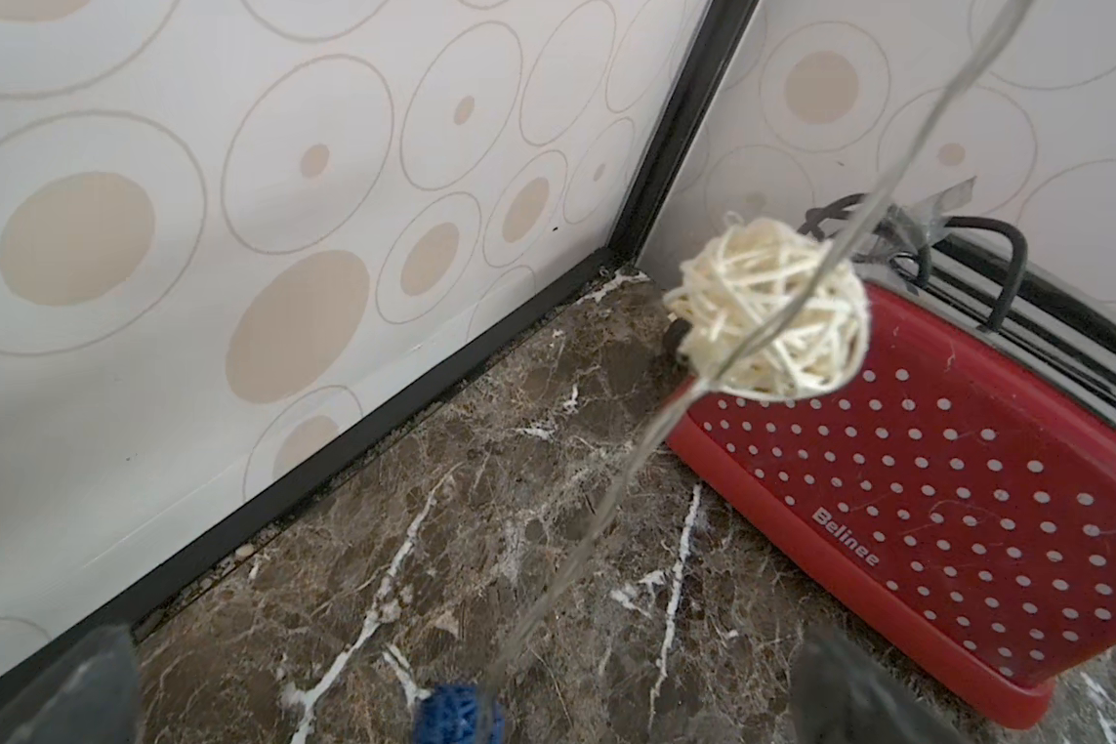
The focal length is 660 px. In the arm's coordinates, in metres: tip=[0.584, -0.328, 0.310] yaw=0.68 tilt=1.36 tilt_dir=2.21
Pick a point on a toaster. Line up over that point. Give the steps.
Toaster: pixel (955, 514)
Where the gripper would land: below the picture
Gap right in the picture ≈ 0.319 m
Gap up in the picture ≈ 0.172 m
Picture right, in the arm's axes = (cos(yaw), sin(yaw)) = (cos(0.68), sin(0.68)) = (0.778, 0.629)
Picture up, in the arm's axes = (-sin(yaw), cos(yaw)) = (-0.629, 0.778)
Move = gap right * picture right + gap up * picture up = 0.319 * (0.778, 0.629) + 0.172 * (-0.629, 0.778) = (0.140, 0.334) m
New position = tip + move = (0.584, -0.328) + (0.140, 0.334) = (0.724, 0.006) m
Distance to move = sqrt(0.140^2 + 0.334^2) = 0.362 m
Already lined up (within 0.02 m)? 0.362 >= 0.02, so no
